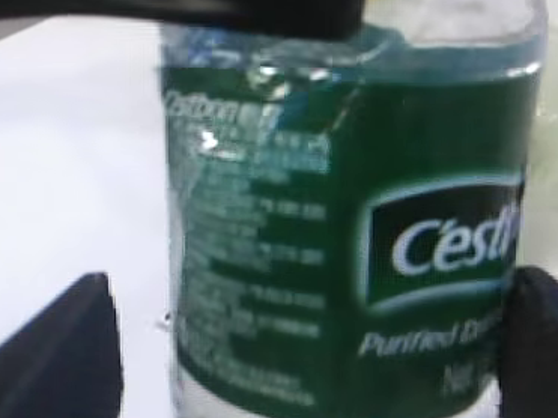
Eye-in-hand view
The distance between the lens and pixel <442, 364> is 113 mm.
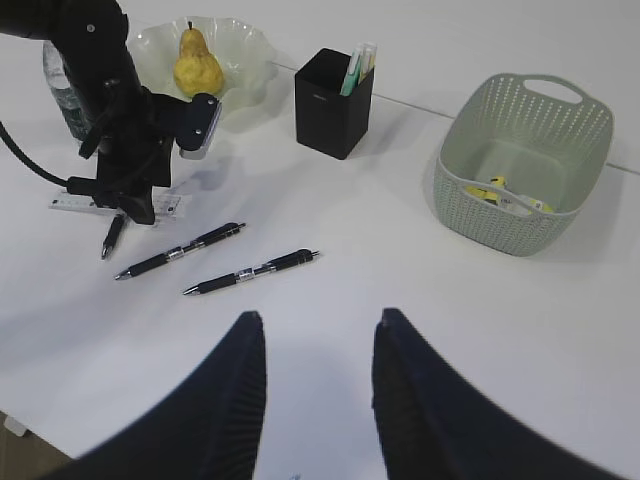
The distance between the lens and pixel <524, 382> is 451 mm.
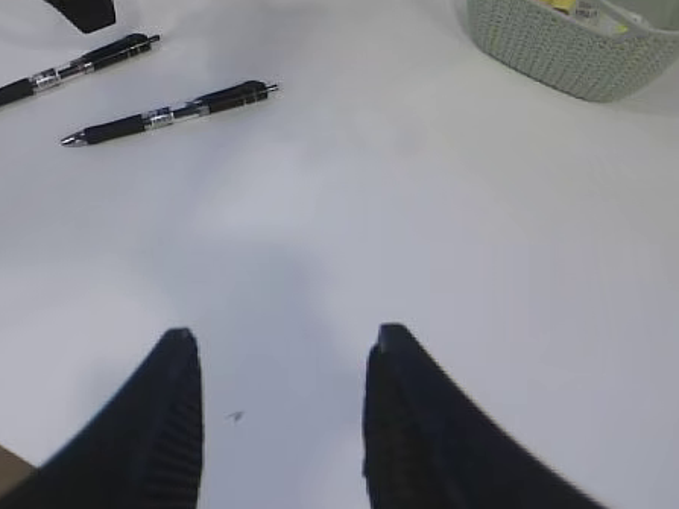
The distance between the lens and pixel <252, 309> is 438 mm.
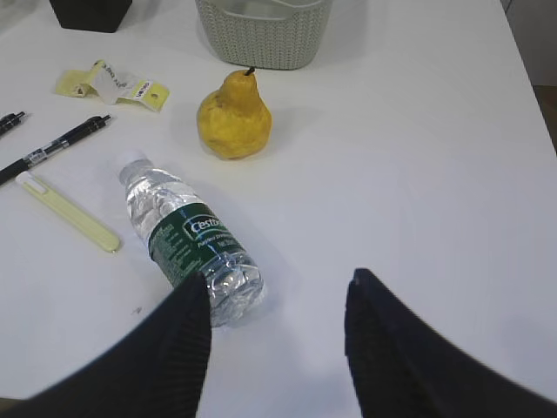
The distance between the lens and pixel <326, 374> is 322 mm.
